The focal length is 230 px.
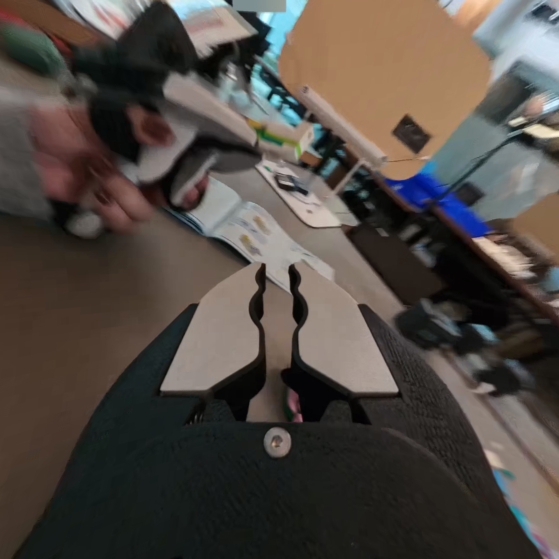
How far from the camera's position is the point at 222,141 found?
0.153 m

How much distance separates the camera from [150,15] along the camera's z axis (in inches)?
6.92

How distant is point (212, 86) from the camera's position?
55.4cm

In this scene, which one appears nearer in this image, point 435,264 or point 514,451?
point 514,451

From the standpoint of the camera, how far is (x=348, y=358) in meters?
0.073

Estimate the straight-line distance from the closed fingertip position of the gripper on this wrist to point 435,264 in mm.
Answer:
1858

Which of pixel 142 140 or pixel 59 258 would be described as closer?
pixel 142 140

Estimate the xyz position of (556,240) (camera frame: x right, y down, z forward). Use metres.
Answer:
(1.374, -0.193, 1.164)

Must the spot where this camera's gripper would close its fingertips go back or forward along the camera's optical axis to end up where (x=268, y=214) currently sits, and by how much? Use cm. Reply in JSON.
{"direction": "forward", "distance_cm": 22.8}

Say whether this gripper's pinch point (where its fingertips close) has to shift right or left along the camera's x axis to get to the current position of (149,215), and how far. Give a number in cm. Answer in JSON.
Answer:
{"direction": "left", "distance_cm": 10.1}

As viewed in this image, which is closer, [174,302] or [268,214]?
[174,302]

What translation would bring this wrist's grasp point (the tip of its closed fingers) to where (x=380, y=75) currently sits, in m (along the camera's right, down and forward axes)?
(0.182, -0.358, 0.277)

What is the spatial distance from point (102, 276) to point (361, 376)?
19.8 cm

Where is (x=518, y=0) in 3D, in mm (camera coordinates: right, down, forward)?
(2657, -3101, 2606)

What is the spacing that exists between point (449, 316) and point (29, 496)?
1.987 meters

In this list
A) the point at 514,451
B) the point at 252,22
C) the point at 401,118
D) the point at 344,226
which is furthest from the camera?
the point at 252,22

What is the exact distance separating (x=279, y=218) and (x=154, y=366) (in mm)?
379

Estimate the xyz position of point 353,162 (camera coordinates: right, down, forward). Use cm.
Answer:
(59.0, -93.6, 188.2)

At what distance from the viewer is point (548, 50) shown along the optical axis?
99.18 inches

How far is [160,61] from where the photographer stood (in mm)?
196

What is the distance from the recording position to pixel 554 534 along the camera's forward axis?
28.7 cm

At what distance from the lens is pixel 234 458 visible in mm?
47

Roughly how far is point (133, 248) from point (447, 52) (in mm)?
592

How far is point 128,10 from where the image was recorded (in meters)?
0.466

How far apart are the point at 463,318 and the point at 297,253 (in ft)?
5.419

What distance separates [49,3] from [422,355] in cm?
73.9

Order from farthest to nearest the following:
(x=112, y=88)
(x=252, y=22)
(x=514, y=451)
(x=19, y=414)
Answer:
(x=252, y=22)
(x=514, y=451)
(x=112, y=88)
(x=19, y=414)
